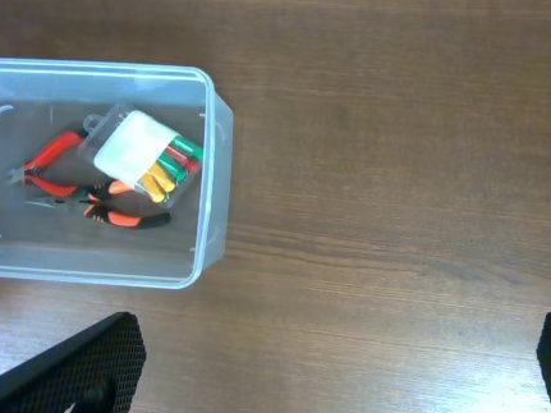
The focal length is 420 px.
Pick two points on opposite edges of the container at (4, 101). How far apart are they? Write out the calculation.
Real size ≈ 18.9 cm
Edges: (72, 282), (83, 62)
Size in the image = √((83 - 72)² + (282 - 62)²) = 220 px
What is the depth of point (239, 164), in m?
0.444
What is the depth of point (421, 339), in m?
0.422
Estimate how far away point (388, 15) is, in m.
0.444
